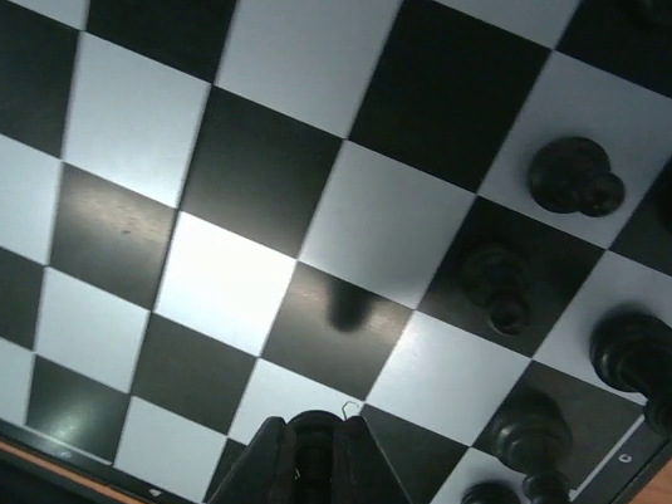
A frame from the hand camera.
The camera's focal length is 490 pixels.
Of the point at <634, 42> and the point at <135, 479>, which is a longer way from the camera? point at <135, 479>
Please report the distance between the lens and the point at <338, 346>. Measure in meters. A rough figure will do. 0.13
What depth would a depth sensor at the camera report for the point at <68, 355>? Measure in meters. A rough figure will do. 0.14
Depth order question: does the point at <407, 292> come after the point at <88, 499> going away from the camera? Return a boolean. false
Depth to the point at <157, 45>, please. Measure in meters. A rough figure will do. 0.11
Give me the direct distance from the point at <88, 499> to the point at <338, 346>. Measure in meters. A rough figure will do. 0.17
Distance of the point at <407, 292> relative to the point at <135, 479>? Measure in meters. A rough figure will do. 0.11
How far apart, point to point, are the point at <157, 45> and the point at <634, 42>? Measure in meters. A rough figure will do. 0.10
